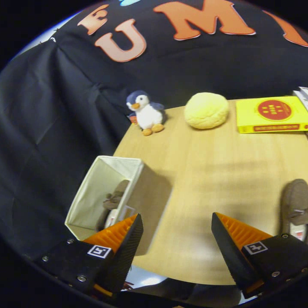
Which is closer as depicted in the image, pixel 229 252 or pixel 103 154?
pixel 229 252

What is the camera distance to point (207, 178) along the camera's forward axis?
0.372 meters

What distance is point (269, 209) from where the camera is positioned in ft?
0.737

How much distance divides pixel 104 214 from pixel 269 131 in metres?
0.631

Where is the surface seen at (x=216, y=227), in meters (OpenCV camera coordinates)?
(0.060, 0.086, 0.113)

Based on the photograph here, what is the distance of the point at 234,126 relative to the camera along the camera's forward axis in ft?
1.411

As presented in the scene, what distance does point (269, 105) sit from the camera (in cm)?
34.5

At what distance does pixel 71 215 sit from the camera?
1.044 feet

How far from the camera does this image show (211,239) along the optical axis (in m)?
0.254

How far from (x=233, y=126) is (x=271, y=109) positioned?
6.47 inches

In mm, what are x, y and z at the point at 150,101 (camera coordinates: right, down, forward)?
(-23, -266, 579)

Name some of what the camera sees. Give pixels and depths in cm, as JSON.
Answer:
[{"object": "plush penguin", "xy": [146, 112], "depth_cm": 58.3}, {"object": "open cream fabric storage box", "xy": [99, 192], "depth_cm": 39.9}, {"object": "yellow book", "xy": [272, 115], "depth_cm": 31.5}, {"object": "wooden table", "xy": [223, 171], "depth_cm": 35.8}, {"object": "round yellow cushion", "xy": [206, 110], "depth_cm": 41.8}]

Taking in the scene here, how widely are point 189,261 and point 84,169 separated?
0.901 m

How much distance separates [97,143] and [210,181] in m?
0.917

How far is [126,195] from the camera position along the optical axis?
250 millimetres

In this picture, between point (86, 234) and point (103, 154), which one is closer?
point (86, 234)

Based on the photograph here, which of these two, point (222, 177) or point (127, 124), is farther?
point (127, 124)

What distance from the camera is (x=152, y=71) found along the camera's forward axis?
0.640 meters
